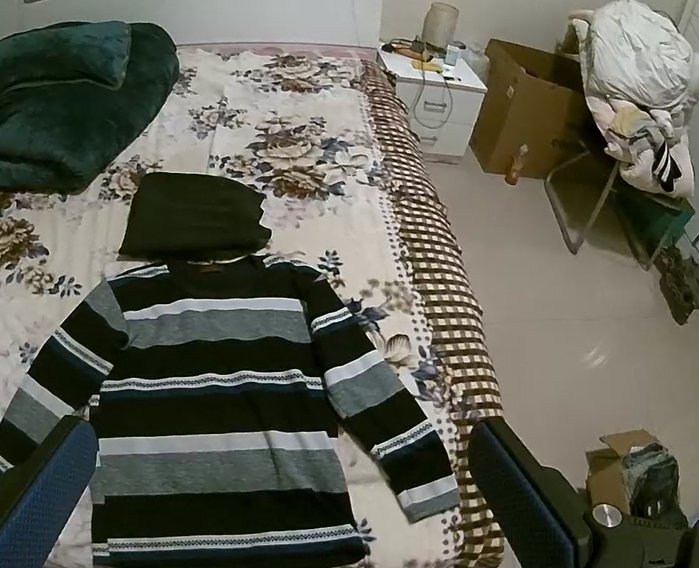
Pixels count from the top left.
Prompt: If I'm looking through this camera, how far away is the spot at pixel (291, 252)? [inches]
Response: 35.4

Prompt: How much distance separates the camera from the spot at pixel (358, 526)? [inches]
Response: 23.4

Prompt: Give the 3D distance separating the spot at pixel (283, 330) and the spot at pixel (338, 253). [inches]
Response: 9.2

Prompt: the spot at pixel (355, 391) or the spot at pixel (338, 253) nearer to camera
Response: spot at pixel (355, 391)

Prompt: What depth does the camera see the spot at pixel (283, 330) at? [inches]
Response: 29.7

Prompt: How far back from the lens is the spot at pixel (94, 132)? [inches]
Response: 36.4

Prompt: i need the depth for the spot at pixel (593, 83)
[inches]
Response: 55.3

